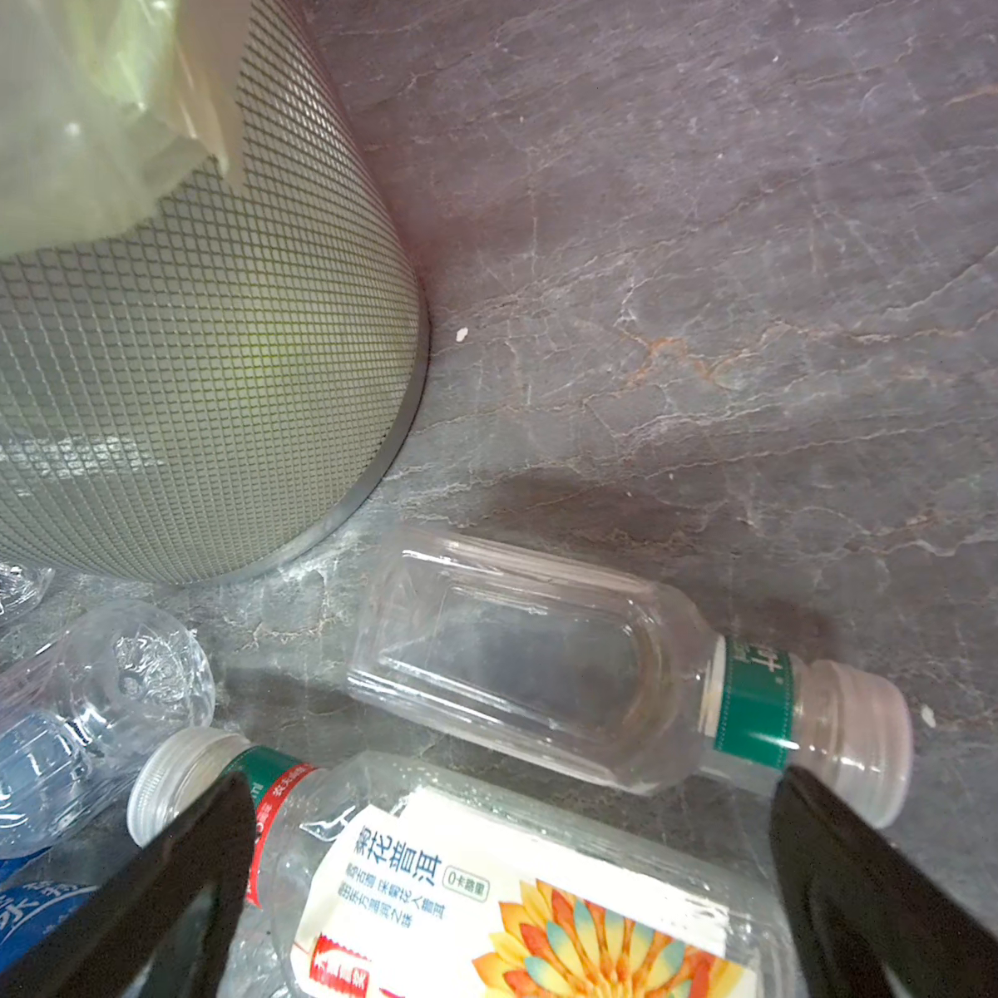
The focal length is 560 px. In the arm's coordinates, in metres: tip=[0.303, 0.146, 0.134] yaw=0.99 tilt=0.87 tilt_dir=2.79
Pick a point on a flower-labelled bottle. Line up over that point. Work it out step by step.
Flower-labelled bottle: at (428, 885)
Going straight down, the gripper lands at: (589, 757)
Offset right in the image: about -0.037 m
Offset up in the image: about -0.026 m
Image right, in the arm's axes = (cos(yaw), sin(yaw)) = (cos(0.99), sin(0.99)) = (0.549, 0.836)
Image up, in the arm's axes = (-sin(yaw), cos(yaw)) = (-0.836, 0.549)
Move = offset right * image right + offset up * image up = -0.037 * (0.549, 0.836) + (-0.026) * (-0.836, 0.549) = (0.001, -0.045) m
New position = tip + move = (0.303, 0.146) + (0.001, -0.045) = (0.304, 0.101) m
Length of the move = sqrt(0.001^2 + (-0.045)^2) = 0.045 m
Lined up already (within 0.02 m)? 0.045 >= 0.02, so no
